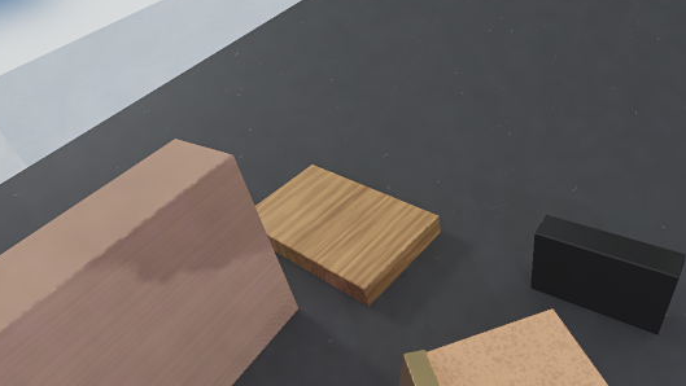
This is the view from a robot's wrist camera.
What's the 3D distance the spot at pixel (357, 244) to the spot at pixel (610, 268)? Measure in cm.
19.0
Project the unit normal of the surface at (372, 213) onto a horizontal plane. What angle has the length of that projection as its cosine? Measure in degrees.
90
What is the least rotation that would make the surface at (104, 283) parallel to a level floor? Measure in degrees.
90
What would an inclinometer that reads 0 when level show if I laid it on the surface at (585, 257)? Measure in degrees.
89
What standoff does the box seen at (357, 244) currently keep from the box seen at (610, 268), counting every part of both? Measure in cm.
9.2
